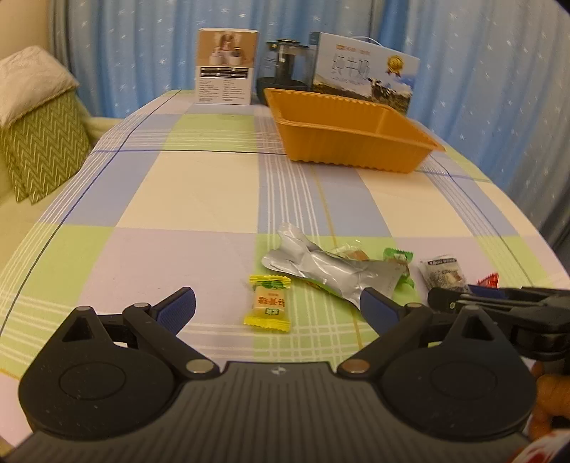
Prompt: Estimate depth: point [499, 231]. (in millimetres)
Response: 316 mm

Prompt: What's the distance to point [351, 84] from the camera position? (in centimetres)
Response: 56.5 cm

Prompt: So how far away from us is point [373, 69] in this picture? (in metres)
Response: 0.541 m

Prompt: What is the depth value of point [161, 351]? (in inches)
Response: 2.5 in

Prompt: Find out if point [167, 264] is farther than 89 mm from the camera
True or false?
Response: true

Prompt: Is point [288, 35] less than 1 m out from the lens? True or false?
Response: true

